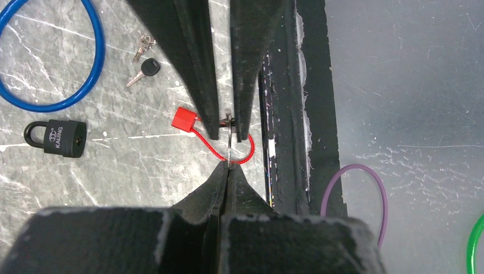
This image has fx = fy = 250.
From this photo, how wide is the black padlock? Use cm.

5.1 centimeters

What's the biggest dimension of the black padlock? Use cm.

9.2 centimeters

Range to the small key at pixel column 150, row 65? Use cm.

40.1 centimeters

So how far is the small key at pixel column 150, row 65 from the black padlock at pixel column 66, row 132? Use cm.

16.2 centimeters

